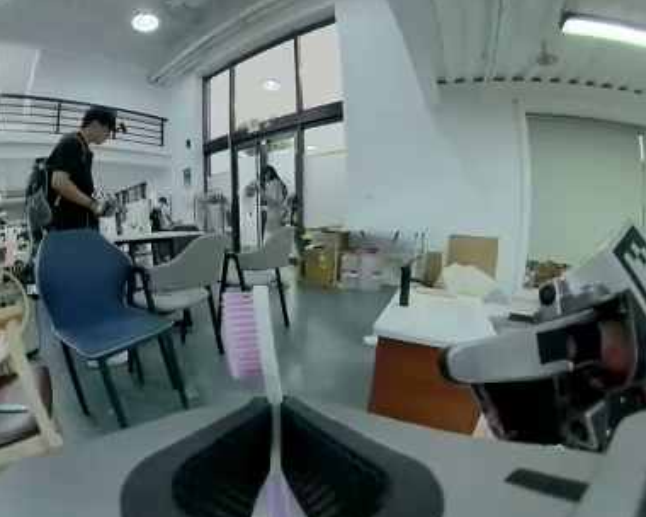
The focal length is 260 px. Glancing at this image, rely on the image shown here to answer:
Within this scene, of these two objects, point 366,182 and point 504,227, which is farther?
point 366,182

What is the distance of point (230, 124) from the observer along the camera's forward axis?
4.799 metres

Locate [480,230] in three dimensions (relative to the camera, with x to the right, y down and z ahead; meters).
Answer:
(1.955, -0.353, 3.055)

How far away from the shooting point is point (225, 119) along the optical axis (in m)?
4.910

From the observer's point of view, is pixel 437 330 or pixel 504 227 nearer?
pixel 437 330

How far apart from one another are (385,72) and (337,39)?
4.575 feet

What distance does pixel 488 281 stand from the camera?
9.537ft

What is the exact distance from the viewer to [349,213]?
3673mm

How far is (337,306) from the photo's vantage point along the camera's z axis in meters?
2.520

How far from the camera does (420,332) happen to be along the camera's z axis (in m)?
0.823

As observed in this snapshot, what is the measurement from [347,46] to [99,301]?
4.456 m

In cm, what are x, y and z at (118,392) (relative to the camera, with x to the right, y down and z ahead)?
(-98.9, 67.1, 92.2)

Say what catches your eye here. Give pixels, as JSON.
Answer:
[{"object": "toothbrush", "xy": [272, 487]}]

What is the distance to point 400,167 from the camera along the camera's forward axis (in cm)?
334.4

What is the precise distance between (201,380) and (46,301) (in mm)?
841

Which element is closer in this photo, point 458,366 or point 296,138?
point 458,366

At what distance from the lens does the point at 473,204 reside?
3.061 m

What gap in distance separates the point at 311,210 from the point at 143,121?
15.034 ft
